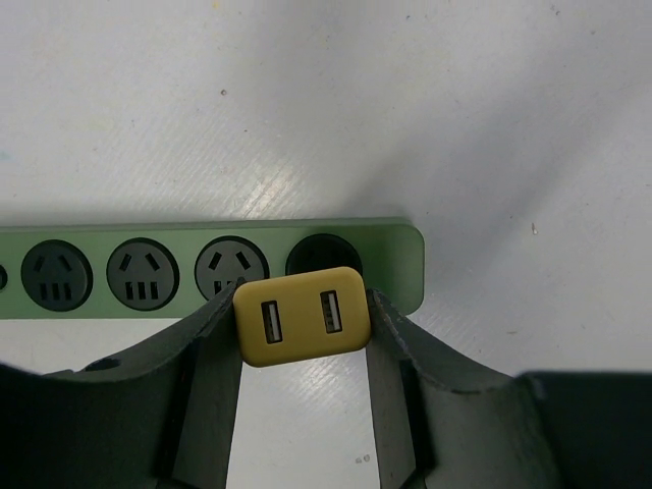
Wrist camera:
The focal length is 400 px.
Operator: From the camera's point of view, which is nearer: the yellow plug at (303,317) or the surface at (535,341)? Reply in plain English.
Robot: The yellow plug at (303,317) is closest.
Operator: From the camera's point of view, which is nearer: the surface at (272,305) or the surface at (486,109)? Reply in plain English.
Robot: The surface at (272,305) is closest.
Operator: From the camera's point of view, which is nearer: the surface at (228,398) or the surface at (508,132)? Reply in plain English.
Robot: The surface at (228,398) is closest.
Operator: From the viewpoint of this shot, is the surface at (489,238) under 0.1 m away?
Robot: no
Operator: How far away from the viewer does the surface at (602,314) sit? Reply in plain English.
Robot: Somewhere near 0.21 m.
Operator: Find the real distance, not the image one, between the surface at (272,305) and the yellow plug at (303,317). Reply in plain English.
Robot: Close to 0.01 m.
